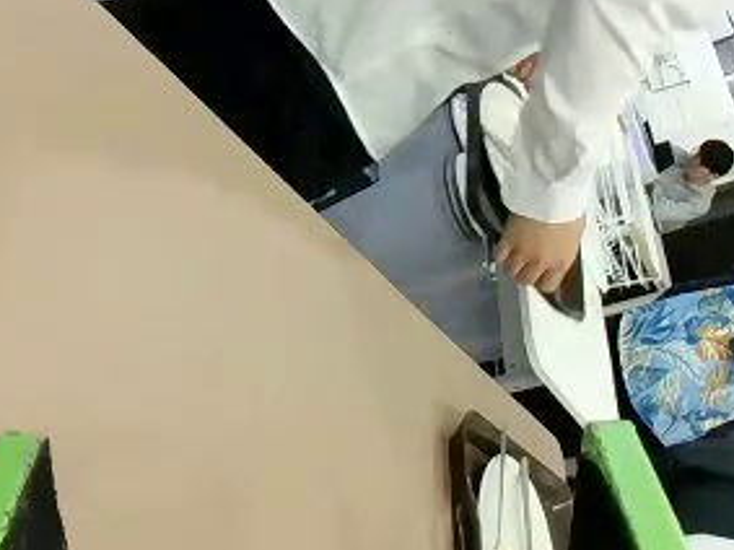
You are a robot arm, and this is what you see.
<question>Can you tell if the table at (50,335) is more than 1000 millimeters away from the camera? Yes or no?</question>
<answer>no</answer>
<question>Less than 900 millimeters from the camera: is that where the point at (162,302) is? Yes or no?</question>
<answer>yes</answer>
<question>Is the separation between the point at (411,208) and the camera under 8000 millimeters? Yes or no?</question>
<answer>yes</answer>
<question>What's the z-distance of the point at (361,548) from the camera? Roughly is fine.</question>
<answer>736 millimeters</answer>
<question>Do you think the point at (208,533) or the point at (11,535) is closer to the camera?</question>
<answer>the point at (11,535)</answer>
